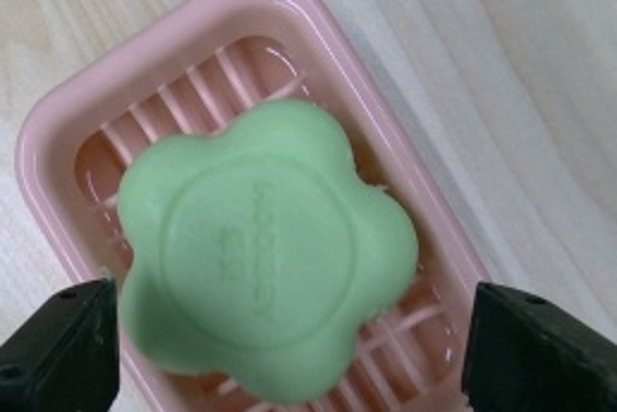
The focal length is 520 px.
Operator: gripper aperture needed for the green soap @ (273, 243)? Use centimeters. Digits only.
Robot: 5.6
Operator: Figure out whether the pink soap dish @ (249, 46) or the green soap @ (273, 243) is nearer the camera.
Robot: green soap
